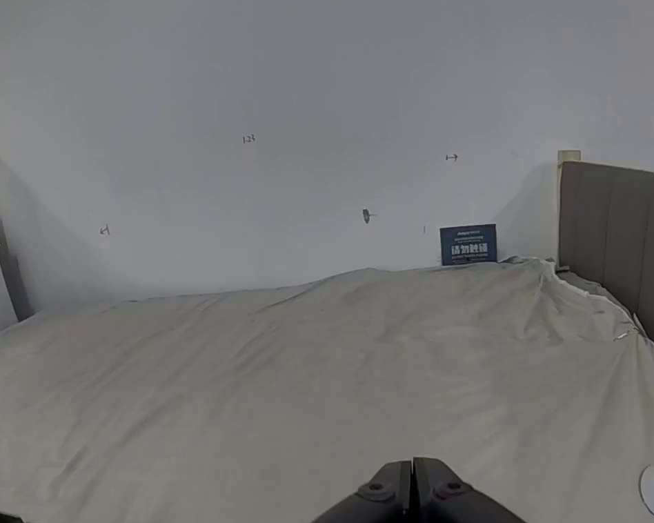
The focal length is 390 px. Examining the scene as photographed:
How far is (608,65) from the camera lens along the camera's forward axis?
93.2 centimetres

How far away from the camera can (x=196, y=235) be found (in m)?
1.314

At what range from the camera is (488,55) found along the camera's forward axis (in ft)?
3.312

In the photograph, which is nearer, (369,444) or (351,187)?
(369,444)

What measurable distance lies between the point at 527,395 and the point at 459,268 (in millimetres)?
630

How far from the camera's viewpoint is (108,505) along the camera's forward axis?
43.0 centimetres

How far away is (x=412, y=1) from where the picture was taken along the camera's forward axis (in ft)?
3.299

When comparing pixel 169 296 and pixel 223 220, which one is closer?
pixel 223 220

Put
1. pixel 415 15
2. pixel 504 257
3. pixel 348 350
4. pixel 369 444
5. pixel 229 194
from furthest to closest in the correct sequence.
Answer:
pixel 229 194, pixel 504 257, pixel 415 15, pixel 348 350, pixel 369 444

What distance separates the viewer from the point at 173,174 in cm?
127.2

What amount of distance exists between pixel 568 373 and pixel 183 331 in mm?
884

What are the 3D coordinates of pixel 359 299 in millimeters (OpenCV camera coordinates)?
(80, 96, 987)

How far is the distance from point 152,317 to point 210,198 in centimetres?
41.7

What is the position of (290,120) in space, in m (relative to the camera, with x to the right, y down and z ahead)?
(-0.126, -0.430, 1.167)

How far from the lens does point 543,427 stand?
0.416 m

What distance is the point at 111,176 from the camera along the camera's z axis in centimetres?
131.6

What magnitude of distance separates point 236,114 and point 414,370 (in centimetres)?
96.0

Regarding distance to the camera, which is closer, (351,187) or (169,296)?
(351,187)

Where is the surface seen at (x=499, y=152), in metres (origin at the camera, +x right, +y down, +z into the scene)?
(0.508, -0.344, 1.084)

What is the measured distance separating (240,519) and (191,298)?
932 millimetres

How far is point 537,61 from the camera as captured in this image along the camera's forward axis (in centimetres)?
98.4

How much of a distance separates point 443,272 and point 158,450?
0.846 metres

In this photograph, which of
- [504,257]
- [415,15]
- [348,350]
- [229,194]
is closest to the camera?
[348,350]
